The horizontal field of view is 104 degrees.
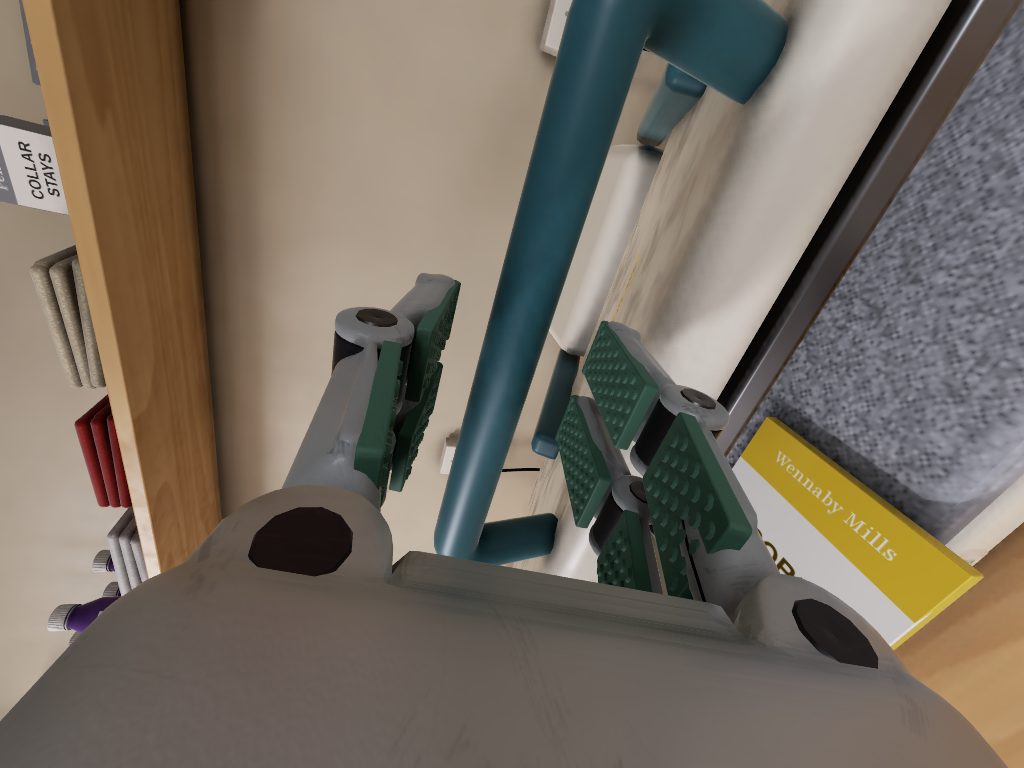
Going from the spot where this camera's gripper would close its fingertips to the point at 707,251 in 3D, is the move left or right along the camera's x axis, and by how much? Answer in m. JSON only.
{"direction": "right", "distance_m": 0.066}

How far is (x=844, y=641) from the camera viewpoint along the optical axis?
0.043 meters

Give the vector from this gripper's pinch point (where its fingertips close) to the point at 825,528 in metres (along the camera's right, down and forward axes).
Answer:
(0.207, 0.094, 0.137)

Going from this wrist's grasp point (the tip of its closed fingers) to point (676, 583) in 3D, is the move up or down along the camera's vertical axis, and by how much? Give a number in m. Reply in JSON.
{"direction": "down", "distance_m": 0.031}

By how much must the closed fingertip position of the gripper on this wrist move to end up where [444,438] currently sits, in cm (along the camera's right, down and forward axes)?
(-13.5, 10.7, 67.4)

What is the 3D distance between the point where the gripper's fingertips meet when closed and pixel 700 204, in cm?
9.8

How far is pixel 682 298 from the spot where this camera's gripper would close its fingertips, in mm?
71

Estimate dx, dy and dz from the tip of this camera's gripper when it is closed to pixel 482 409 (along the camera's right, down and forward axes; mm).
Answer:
(-11, 8, 22)

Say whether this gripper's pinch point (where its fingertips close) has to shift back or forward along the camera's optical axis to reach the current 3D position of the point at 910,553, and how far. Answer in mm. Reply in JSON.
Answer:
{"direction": "forward", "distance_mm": 94}

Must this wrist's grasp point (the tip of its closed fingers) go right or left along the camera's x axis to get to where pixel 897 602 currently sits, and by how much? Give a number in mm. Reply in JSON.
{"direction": "right", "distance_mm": 216}

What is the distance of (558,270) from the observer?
0.128m

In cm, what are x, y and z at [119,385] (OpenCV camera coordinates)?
(-42.0, 0.2, 43.1)

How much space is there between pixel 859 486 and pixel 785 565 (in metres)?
0.078

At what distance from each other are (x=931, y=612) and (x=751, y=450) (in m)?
0.134

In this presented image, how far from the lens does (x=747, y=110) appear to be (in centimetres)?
12.9

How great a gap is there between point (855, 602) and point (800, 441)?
0.335 ft

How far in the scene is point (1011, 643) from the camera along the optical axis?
9.95 inches

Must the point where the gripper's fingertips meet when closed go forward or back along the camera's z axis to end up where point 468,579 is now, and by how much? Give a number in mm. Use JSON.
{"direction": "back", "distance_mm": 87}

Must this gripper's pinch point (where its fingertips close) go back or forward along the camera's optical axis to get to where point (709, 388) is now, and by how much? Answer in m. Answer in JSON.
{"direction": "forward", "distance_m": 0.025}

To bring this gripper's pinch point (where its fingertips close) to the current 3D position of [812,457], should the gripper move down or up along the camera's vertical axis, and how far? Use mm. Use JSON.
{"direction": "down", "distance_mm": 49}
